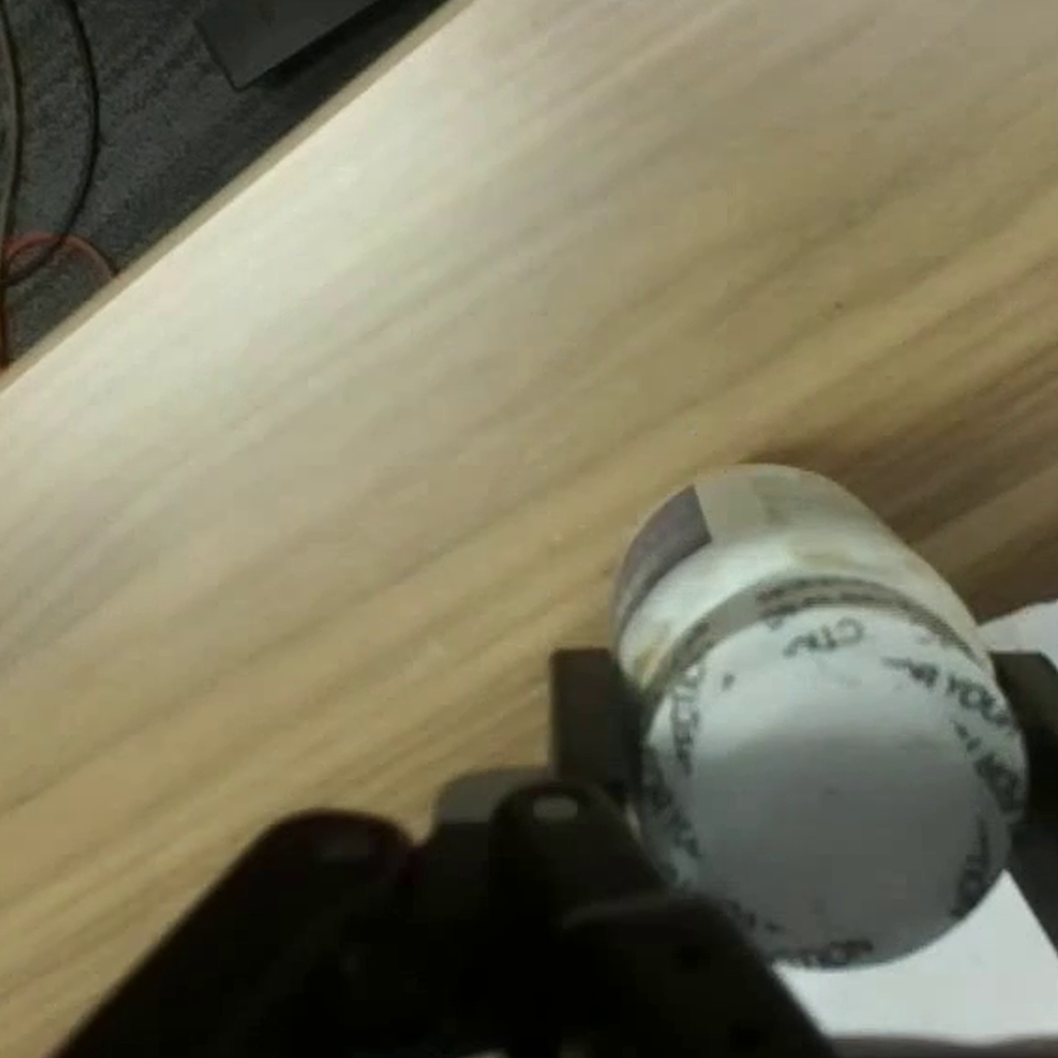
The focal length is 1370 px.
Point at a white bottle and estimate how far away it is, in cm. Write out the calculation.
Pixel: (834, 786)
Edges: (645, 737), (996, 687)
Span in pixels = sqrt((996 - 645)^2 + (737 - 687)^2) = 355 px
True span ≈ 3.6 cm
Depth = focal length * true span / span in pixels = 1370 * 3.6 / 355 = 13.9 cm
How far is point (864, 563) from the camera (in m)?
0.16
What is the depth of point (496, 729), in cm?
26.0
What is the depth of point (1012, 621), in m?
0.22
